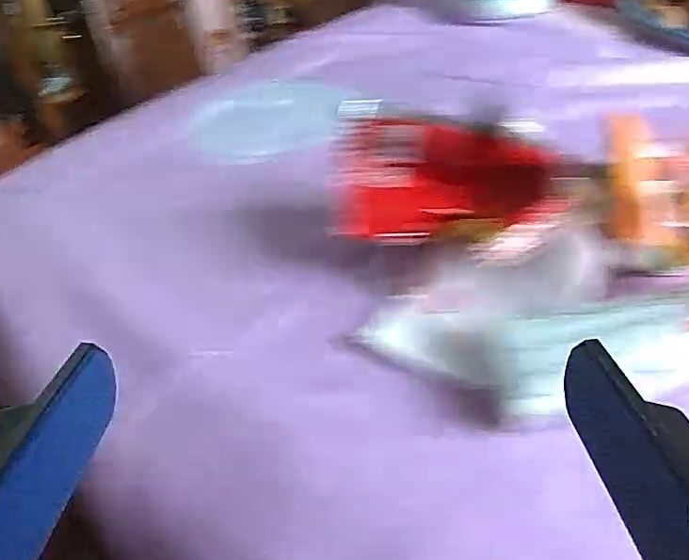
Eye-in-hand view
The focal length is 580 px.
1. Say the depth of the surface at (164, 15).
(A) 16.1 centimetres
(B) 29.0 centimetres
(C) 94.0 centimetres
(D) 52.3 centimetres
C
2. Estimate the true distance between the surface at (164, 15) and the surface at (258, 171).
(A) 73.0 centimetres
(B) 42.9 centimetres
A
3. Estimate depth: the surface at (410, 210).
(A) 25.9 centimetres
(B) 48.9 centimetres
A
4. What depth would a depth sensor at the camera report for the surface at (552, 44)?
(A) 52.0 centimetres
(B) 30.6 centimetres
A
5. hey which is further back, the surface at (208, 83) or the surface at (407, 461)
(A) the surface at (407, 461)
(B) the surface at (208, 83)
B
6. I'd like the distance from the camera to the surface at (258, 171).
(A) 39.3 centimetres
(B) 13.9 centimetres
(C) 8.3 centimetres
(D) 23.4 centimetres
A
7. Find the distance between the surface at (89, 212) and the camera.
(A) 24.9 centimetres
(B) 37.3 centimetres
B
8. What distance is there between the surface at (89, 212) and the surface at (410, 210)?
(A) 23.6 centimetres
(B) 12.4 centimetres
A
